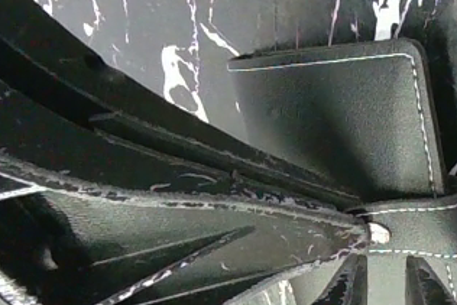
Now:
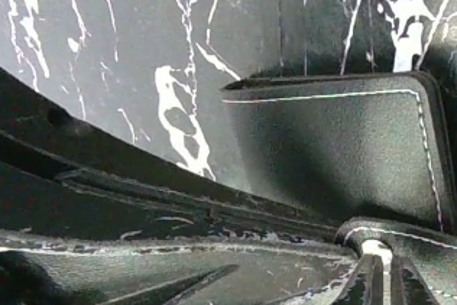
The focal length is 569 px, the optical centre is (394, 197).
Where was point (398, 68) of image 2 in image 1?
[379, 37]
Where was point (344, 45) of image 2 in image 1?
[332, 18]
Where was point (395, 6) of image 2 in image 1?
out of view
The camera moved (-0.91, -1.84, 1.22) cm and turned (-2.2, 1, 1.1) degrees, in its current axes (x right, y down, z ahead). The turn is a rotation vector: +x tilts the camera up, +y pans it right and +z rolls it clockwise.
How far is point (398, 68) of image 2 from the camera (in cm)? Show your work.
Match in image 1: (379, 37)
Lens distortion: small
Without the rotation = (379, 37) rotated by (2.2, -1, -1.1) degrees = (366, 13)
Shift in y = 13 - 68 = -55 px
Pixels from centre = 13 - 197 = -184 px
Depth = (focal length × move down - pixels from centre × move ahead) / shift = (569 × (-1.84) - (-184) × 1.22) / (-55) = (-1046.96 - (-224.48)) / (-55) = -822.48 / (-55) = 15.0 cm
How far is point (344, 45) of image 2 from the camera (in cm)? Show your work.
Match in image 1: (332, 18)
Lens distortion: small
Without the rotation = (332, 18) rotated by (2.2, -1, -1.1) degrees = (317, -5)
Shift in y = -5 - 45 = -50 px
Pixels from centre = -5 - 197 = -202 px
Depth = (focal length × move down - pixels from centre × move ahead) / shift = (569 × (-1.84) - (-202) × 1.22) / (-50) = (-1046.96 - (-246.44)) / (-50) = -800.52 / (-50) = 16.0 cm
